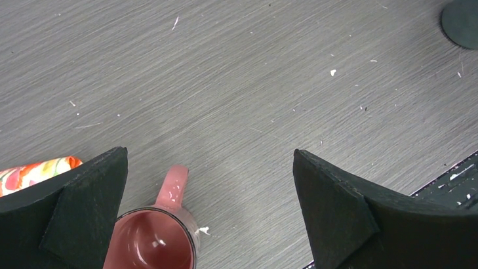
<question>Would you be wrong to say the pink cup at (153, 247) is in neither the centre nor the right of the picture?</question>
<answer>no</answer>
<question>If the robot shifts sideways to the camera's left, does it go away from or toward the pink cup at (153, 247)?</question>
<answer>toward</answer>
